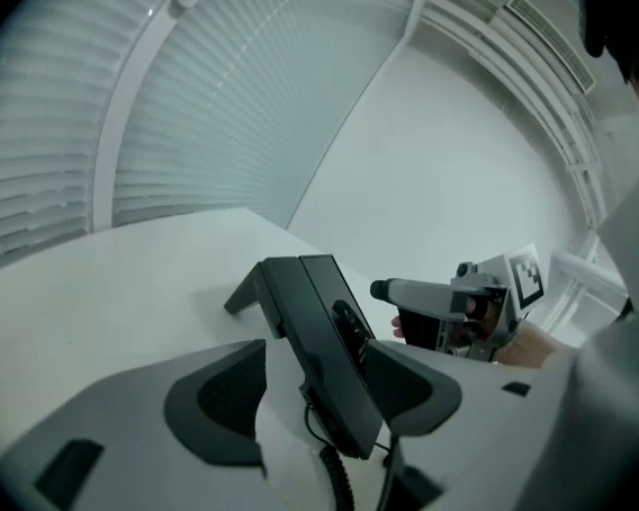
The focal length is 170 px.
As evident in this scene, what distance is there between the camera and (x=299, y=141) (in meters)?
0.648

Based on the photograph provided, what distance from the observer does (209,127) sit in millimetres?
261

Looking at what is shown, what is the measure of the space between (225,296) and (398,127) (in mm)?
1346

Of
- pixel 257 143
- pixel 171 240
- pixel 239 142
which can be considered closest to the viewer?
pixel 171 240

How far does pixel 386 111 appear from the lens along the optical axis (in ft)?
3.005

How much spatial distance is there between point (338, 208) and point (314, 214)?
0.173m

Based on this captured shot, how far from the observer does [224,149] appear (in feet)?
1.102

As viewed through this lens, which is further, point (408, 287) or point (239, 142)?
point (239, 142)

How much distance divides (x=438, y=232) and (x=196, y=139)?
140.8 centimetres

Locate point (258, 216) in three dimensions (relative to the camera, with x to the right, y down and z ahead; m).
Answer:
(-0.200, -0.128, 0.531)

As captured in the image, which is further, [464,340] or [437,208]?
[437,208]

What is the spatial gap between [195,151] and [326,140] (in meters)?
0.868

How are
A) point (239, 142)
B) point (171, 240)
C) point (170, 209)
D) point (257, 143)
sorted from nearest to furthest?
point (171, 240) → point (170, 209) → point (239, 142) → point (257, 143)

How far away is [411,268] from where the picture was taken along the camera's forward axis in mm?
1208

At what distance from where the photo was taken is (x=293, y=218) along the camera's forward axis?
1.228 m

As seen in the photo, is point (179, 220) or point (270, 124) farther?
point (270, 124)

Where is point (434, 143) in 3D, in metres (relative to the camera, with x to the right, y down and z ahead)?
(0.782, -0.770, 0.915)

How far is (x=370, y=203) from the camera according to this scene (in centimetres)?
111.2

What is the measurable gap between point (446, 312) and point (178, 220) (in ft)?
1.466

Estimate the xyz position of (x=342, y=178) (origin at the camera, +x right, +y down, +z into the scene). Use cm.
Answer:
(15.6, -52.3, 109.3)

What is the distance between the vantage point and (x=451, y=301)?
0.397 ft

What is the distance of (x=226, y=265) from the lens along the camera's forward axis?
0.850 ft

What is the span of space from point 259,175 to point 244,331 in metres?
0.528
